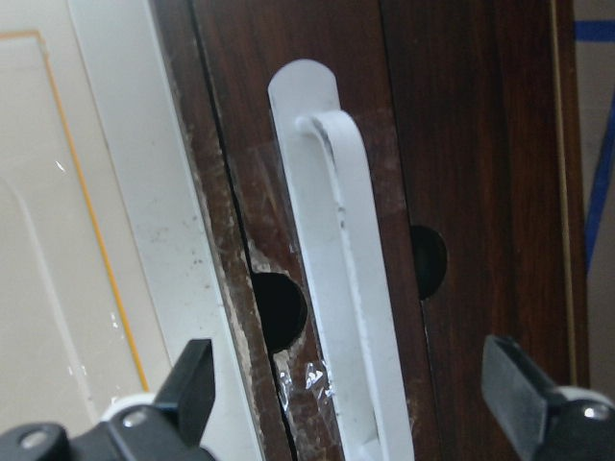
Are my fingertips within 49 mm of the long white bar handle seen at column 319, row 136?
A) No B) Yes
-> A
